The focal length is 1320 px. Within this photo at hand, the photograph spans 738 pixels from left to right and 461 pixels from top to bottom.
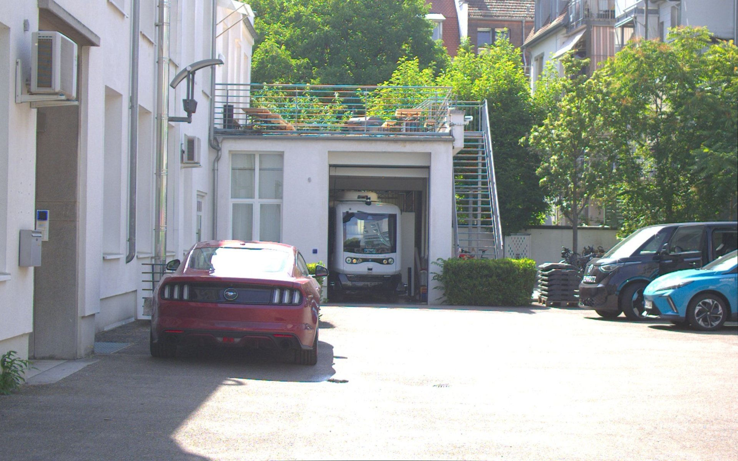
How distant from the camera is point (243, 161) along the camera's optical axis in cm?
3170

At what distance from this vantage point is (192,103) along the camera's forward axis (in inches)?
999

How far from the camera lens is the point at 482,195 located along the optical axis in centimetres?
3747

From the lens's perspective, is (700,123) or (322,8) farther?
(322,8)

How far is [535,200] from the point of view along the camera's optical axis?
4205cm

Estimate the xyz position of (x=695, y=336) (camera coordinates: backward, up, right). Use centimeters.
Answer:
(-2116, -177, 529)

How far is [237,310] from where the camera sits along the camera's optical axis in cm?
1416

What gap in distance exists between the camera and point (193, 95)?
2549 centimetres

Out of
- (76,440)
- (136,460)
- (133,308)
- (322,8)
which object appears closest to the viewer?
(136,460)

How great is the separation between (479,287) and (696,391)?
16.2 metres

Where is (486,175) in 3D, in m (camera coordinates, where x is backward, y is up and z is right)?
(-42.09, 1.59, 3.82)

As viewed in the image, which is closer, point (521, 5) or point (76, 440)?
point (76, 440)

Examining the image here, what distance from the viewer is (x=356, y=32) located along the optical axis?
200 feet

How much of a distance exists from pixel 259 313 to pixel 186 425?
4259 millimetres

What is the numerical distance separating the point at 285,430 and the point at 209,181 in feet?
63.5

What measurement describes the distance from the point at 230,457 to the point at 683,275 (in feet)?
52.8

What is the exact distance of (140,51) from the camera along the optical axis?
795 inches

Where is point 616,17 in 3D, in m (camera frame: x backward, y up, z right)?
(-57.63, 9.04, 10.92)

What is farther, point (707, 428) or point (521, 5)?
point (521, 5)

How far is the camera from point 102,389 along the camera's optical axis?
39.5 ft

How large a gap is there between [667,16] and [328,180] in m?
27.0

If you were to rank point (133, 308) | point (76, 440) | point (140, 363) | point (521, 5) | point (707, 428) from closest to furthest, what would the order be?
1. point (76, 440)
2. point (707, 428)
3. point (140, 363)
4. point (133, 308)
5. point (521, 5)

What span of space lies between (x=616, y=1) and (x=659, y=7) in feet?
22.9
